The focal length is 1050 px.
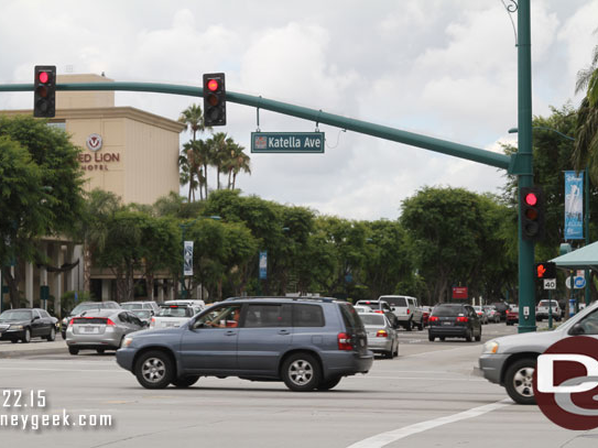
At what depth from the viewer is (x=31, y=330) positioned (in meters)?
43.5

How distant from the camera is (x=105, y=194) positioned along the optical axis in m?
76.7

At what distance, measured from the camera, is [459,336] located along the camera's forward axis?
48.0m

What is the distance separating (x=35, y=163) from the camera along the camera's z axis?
56.8m

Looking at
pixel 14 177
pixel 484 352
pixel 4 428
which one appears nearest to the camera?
pixel 4 428

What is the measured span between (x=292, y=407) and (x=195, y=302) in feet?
89.7

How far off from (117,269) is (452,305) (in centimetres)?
3411

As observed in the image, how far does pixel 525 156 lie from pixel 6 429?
44.6 ft

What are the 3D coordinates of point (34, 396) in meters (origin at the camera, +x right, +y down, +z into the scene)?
(-4.45, 2.91, 17.67)

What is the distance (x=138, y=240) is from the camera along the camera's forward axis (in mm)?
74230

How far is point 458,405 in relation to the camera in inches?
659

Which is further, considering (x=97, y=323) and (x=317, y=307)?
(x=97, y=323)

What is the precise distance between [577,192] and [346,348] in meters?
21.7

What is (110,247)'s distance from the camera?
74.5m

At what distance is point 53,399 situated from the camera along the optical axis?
1717 centimetres

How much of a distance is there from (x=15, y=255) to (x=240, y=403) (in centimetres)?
4416

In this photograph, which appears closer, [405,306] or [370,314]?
[370,314]

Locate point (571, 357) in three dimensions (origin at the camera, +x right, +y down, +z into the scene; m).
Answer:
(4.23, 2.07, 16.28)

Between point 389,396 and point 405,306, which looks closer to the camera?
point 389,396

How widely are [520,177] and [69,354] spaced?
18.2m

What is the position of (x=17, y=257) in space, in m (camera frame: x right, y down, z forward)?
(-15.96, 1.87, 59.40)

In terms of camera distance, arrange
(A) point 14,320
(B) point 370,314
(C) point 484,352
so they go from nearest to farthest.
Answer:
(C) point 484,352
(B) point 370,314
(A) point 14,320

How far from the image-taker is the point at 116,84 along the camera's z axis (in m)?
24.0
